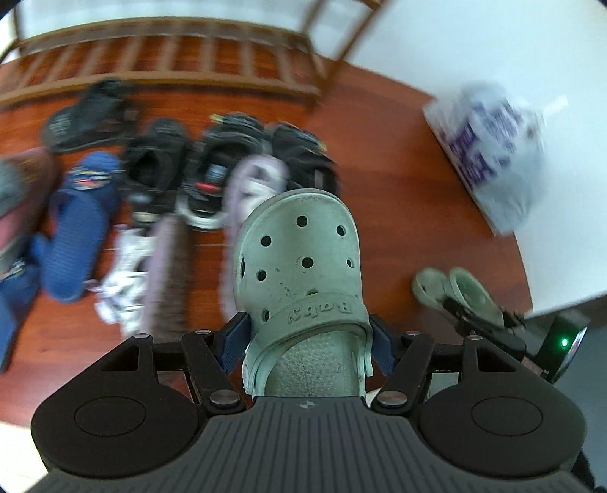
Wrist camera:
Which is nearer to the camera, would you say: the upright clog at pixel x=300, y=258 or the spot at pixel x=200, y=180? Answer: the upright clog at pixel x=300, y=258
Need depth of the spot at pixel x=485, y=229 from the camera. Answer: 0.597 metres
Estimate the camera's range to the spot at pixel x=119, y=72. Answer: 0.290 metres
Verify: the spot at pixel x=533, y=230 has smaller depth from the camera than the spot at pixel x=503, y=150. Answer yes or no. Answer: no
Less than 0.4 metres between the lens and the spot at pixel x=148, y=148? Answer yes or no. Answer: yes
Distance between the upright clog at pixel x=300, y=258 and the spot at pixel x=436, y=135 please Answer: 0.674 metres
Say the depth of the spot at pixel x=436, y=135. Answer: 0.639 metres
